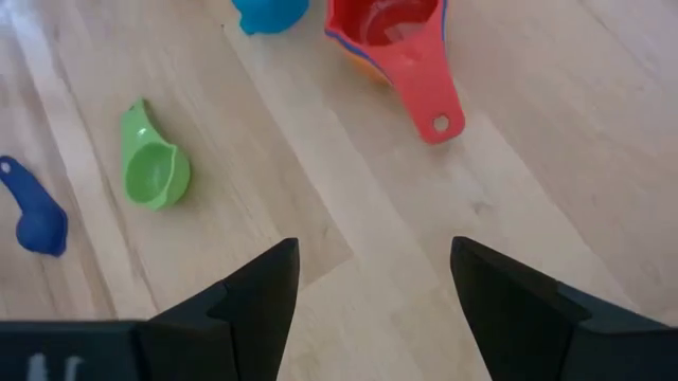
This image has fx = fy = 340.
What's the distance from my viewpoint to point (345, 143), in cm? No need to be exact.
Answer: 28 cm.
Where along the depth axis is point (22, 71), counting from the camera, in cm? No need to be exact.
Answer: 41 cm.
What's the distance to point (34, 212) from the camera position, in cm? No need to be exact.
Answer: 36 cm.
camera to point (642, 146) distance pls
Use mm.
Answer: 222 mm.
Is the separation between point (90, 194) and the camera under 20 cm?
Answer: No.
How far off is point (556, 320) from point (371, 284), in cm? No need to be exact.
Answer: 21 cm.
